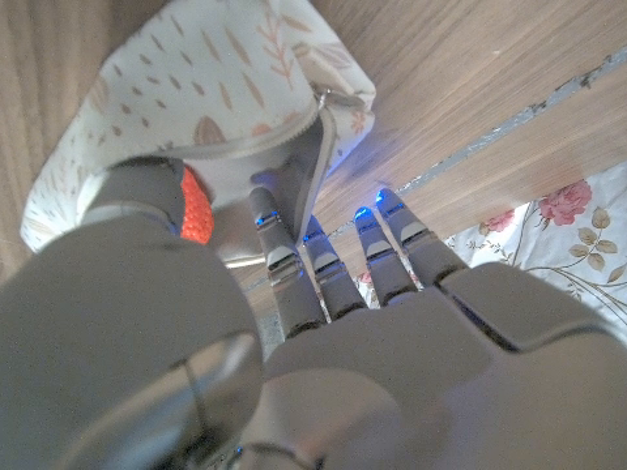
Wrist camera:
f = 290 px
[request] Estimate depth: the spot at pixel (126,165).
A: 2.3 cm
B: 9.1 cm
C: 18.3 cm
D: 4.6 cm
[reply] B: 9.1 cm
[request] Which lies at the greater depth: the spot at pixel (256,72) or the spot at pixel (435,109)?
A: the spot at pixel (256,72)
B: the spot at pixel (435,109)
[reply] B: the spot at pixel (435,109)
[request] Camera distance of the spot at pixel (566,218)?
A: 61.0 cm
B: 35.4 cm
C: 20.6 cm
[reply] B: 35.4 cm
[request] Work out how far the spot at pixel (51,85) is from the camera's viewpoint.
A: 44.1 cm
B: 5.5 cm
C: 11.0 cm
D: 22.1 cm
[reply] C: 11.0 cm
[request] Tell me the distance between the camera and the spot at pixel (260,112).
A: 8.6 cm
B: 5.9 cm
[reply] A: 8.6 cm
[request] Camera-to-spot at pixel (169,67) range?
A: 4.0 cm
B: 1.9 cm
C: 0.9 cm
D: 8.8 cm
[reply] D: 8.8 cm
[request] Between the spot at pixel (126,165) and the spot at pixel (169,67), what's the distance?
A: 7.3 cm
B: 4.6 cm
C: 2.8 cm
[reply] C: 2.8 cm
